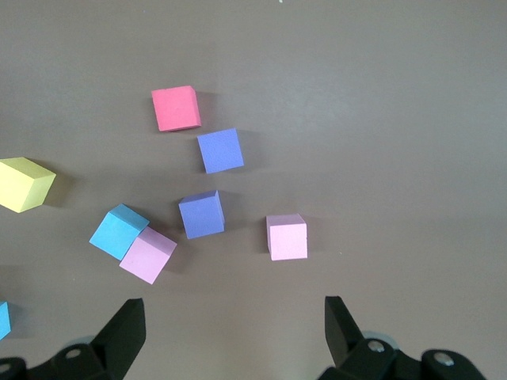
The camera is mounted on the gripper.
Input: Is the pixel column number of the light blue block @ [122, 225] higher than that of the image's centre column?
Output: no
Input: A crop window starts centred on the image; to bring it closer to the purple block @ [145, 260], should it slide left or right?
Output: left
